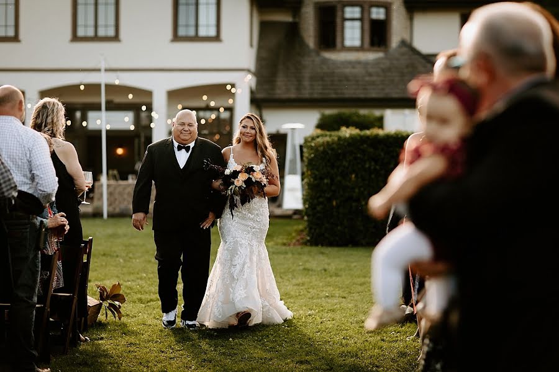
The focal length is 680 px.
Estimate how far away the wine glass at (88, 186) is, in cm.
637.9
